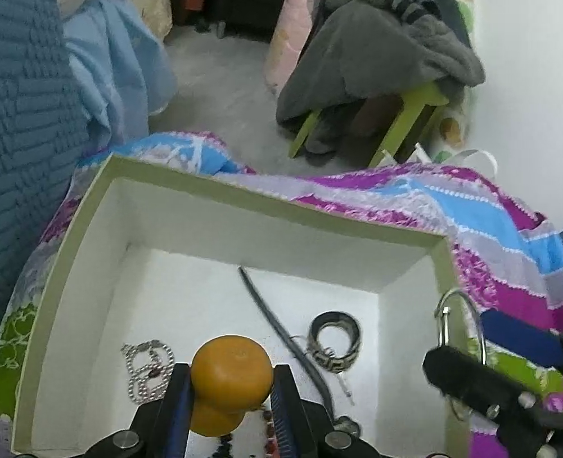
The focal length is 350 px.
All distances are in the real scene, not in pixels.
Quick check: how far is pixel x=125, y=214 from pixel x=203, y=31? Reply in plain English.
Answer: Going straight from pixel x=125, y=214 to pixel x=203, y=31 covers 59.0 inches.
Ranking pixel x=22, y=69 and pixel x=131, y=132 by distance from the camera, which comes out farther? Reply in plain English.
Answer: As for pixel x=22, y=69 and pixel x=131, y=132, the farther away is pixel x=131, y=132.
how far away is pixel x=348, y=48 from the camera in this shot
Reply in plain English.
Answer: The distance from the camera to pixel x=348, y=48 is 27.9 inches.
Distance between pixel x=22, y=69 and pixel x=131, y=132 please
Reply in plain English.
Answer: A string stretched from pixel x=22, y=69 to pixel x=131, y=132 would measure 12.7 inches.
